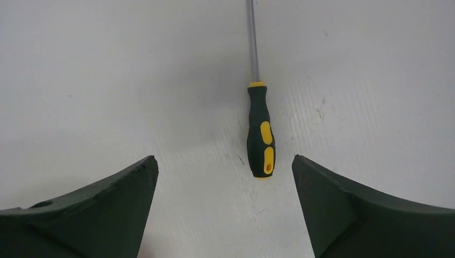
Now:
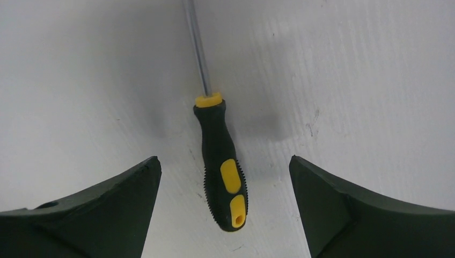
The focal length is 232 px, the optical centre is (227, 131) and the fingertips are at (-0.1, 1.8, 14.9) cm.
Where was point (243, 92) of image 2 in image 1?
[277, 84]
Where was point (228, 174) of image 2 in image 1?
[265, 131]
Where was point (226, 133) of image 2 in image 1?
[265, 105]
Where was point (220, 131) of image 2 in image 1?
[262, 103]
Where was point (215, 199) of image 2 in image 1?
[255, 148]
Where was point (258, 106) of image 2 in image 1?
[286, 94]
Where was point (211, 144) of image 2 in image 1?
[256, 109]
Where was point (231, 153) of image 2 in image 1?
[267, 118]
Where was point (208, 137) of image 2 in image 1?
[255, 105]
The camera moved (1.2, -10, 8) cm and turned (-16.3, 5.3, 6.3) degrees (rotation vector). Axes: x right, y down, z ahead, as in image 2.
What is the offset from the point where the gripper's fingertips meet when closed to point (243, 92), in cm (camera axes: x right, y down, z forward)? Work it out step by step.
In image 1: (277, 84)
Lens distortion: small
With the camera's turn undone = (277, 84) rotated by (16.3, -5.3, -6.3) degrees = (249, 6)
Disparity in y = 6 − 92 = -86 px
Pixels from centre = 6 − 131 = -125 px
Depth = (focal length × move down − pixels from centre × move ahead) / disparity = (232 × (-10) − (-125) × 8) / (-86) = (-2320 − (-1000)) / (-86) = -1320 / (-86) = 15.3 cm
Right of the camera = (x − centre x) × depth / focal length = (243 − 227) × 15.3 / 232 = 1.1 cm
Down from the camera = (y − centre y) × depth / focal length = (92 − 131) × 15.3 / 232 = -2.6 cm
Offset = (right, down, depth) − fingertips = (1.1, -2.6, 15.3) − (-0.1, 1.8, 14.9) = (1.2, -4.4, 0.4) cm
Is that point where the fingertips would close? no
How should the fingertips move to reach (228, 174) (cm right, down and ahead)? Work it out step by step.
In image 1: (265, 131)
Lens distortion: small
With the camera's turn undone = (265, 131) rotated by (16.3, -5.3, -6.3) degrees = (240, 60)
Disparity in y = 60 − 174 = -114 px
Pixels from centre = 60 − 131 = -71 px
Depth = (focal length × move down − pixels from centre × move ahead) / disparity = (232 × (-10) − (-71) × 8) / (-114) = (-2320 − (-568)) / (-114) = -1752 / (-114) = 15.4 cm
Right of the camera = (x − centre x) × depth / focal length = (228 − 227) × 15.4 / 232 = 0.1 cm
Down from the camera = (y − centre y) × depth / focal length = (174 − 131) × 15.4 / 232 = 2.9 cm
Offset = (right, down, depth) − fingertips = (0.1, 2.9, 15.4) − (-0.1, 1.8, 14.9) = (0.2, 1.1, 0.5) cm
Is that point where the fingertips would close? maybe
